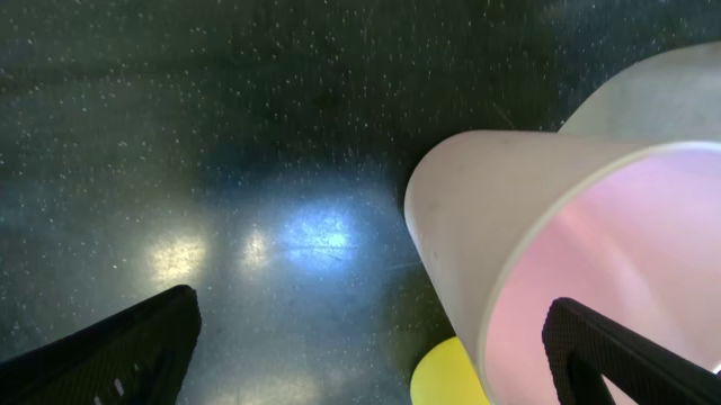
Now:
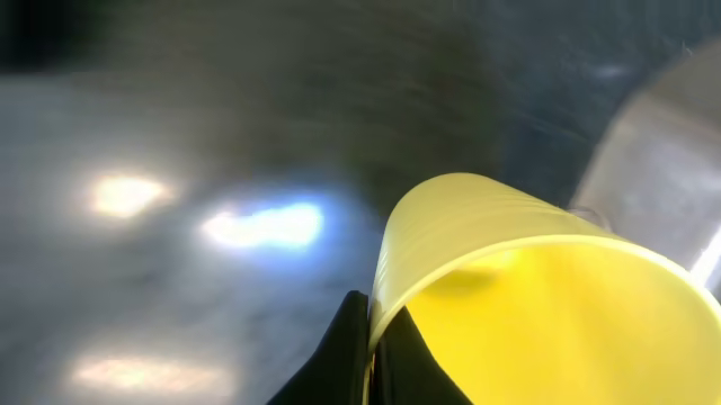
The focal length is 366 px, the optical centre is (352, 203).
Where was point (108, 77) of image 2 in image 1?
out of view
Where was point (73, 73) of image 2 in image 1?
out of view
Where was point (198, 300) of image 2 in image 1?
out of view
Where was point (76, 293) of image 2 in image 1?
out of view
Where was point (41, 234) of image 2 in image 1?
out of view
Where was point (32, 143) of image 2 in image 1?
out of view
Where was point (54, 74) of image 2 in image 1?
out of view
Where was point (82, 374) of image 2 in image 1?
out of view
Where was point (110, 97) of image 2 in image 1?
out of view
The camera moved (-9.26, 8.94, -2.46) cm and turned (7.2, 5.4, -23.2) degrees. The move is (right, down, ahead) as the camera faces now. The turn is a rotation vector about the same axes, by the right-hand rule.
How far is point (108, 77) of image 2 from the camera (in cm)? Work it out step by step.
Same point in image 1: out of view, so can't triangulate
Estimated depth ≈ 14.3 cm
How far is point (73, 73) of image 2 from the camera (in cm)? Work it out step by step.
Same point in image 1: out of view, so can't triangulate
Estimated depth ≈ 14.0 cm
